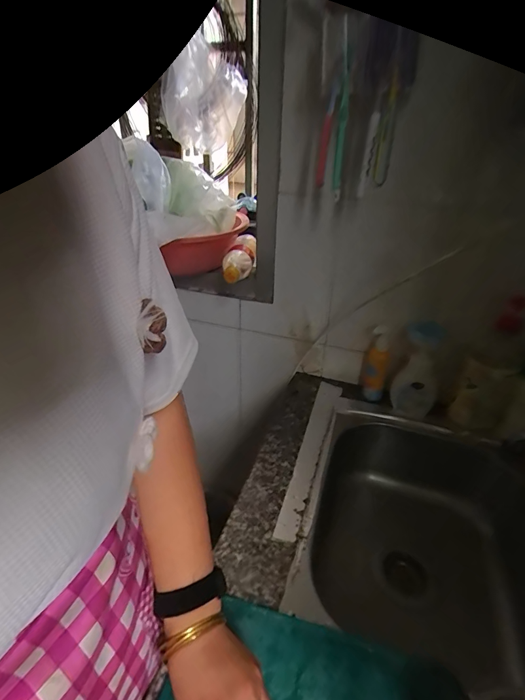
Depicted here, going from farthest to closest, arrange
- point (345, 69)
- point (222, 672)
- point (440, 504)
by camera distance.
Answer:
1. point (440, 504)
2. point (345, 69)
3. point (222, 672)

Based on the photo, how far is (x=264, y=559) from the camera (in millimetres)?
479

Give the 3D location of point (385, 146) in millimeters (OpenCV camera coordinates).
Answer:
(177, -292, 524)

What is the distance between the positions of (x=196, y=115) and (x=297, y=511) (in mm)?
857

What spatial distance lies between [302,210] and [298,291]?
160mm

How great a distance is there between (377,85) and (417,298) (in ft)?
1.257

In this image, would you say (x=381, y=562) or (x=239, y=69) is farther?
(x=239, y=69)

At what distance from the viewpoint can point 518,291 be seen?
0.516 meters

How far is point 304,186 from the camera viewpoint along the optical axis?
67.6cm

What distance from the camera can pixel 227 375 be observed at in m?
0.914

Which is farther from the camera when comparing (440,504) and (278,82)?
(440,504)

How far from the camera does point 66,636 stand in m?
0.232

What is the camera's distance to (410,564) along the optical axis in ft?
2.090

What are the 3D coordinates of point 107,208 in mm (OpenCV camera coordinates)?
(-91, -83, 213)

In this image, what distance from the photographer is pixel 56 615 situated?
22.2 cm

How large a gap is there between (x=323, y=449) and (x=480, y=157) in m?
0.564

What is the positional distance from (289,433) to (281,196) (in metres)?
0.457

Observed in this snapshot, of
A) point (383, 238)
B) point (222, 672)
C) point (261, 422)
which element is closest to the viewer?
point (222, 672)

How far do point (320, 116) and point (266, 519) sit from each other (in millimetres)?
612

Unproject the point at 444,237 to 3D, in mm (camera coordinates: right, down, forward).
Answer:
(286, -176, 573)

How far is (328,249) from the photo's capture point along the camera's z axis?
28.33 inches

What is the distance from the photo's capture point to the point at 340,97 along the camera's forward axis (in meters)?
0.517

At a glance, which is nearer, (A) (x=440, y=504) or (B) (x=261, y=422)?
(A) (x=440, y=504)
